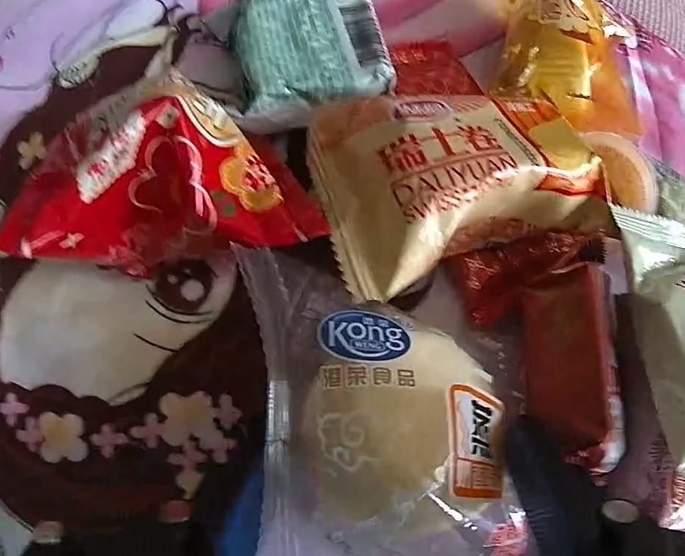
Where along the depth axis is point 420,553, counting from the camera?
4.6 in

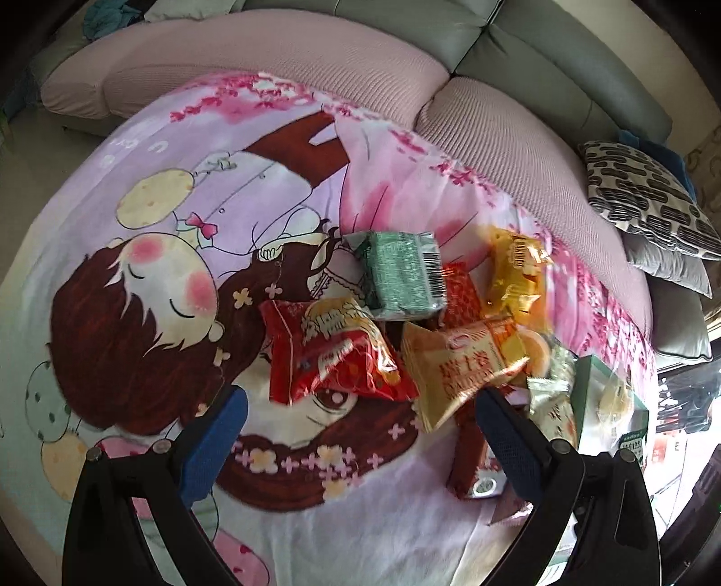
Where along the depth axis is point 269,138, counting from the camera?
8.0 in

